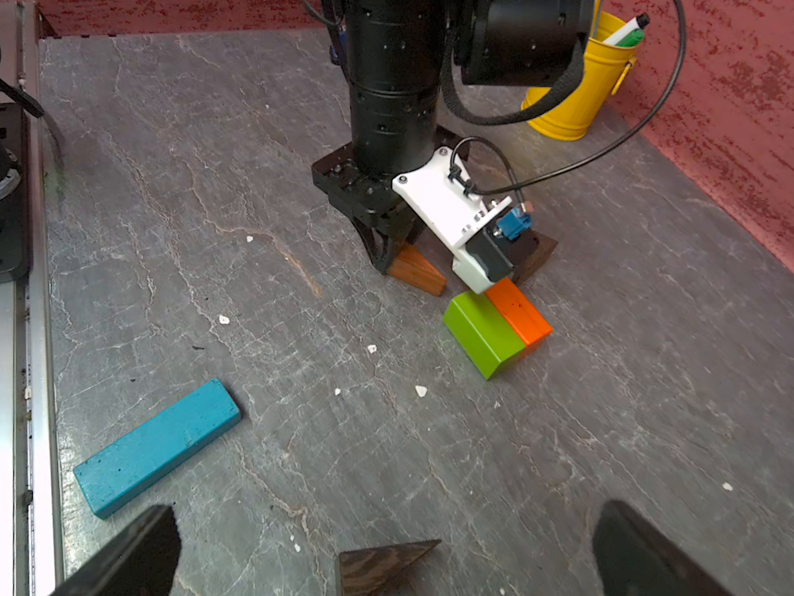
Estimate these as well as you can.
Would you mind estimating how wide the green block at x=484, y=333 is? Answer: I'd say 3.9cm.
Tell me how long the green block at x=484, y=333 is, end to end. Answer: I'd say 6.3cm.
